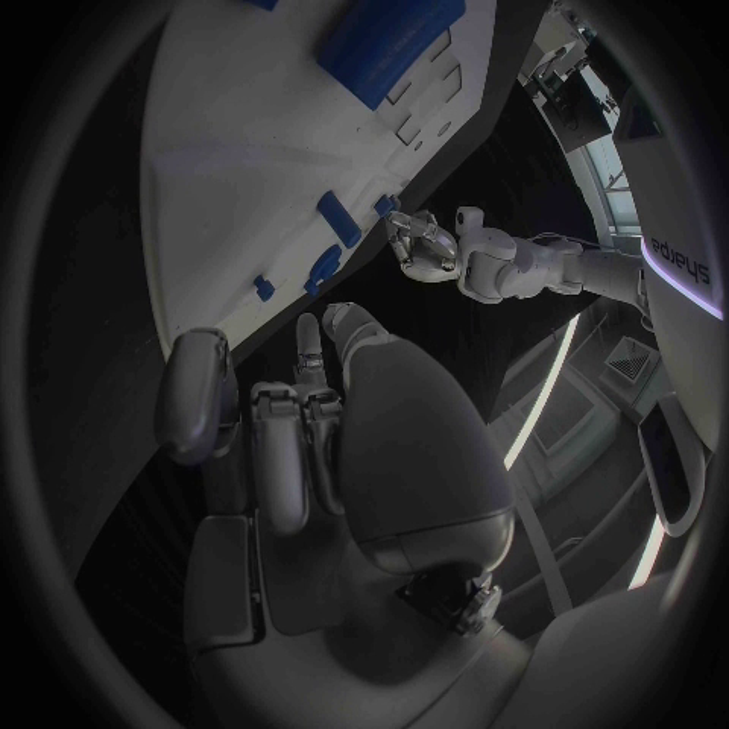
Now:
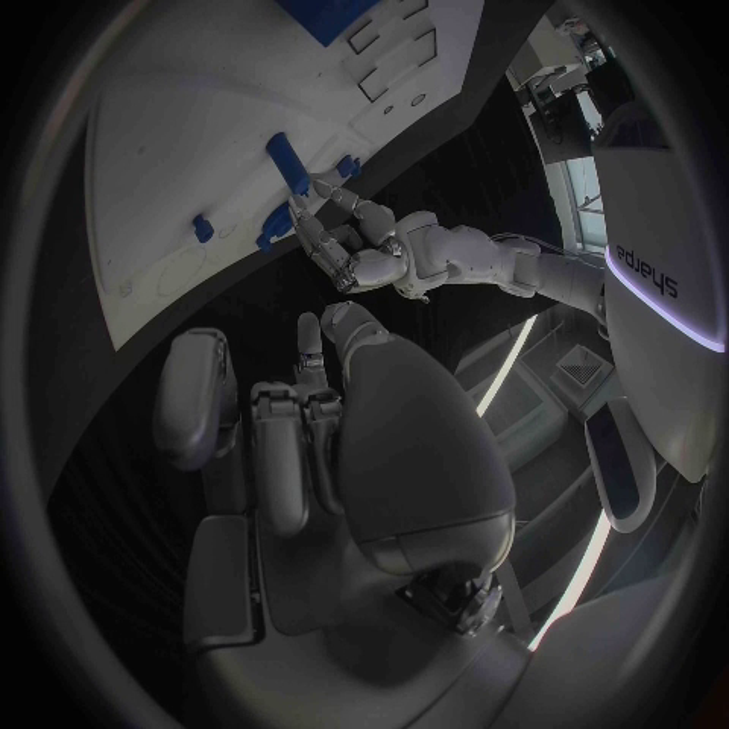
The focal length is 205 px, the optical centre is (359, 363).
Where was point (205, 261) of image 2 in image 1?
[261, 312]
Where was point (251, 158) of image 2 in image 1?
[304, 218]
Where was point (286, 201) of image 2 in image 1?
[332, 246]
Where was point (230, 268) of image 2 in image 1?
[281, 313]
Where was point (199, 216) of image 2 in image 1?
[260, 277]
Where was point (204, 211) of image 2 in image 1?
[263, 271]
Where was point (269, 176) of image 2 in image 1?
[320, 231]
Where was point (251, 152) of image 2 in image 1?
[304, 213]
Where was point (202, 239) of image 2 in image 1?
[265, 297]
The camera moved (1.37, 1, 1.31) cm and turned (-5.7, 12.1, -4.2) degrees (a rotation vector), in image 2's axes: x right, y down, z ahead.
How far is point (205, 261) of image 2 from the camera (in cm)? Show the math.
In image 1: (261, 312)
Lens distortion: too large to triangulate
Estimated depth: about 18.4 cm
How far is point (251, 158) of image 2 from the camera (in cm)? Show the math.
In image 1: (304, 218)
Lens distortion: too large to triangulate
Estimated depth: about 10.2 cm
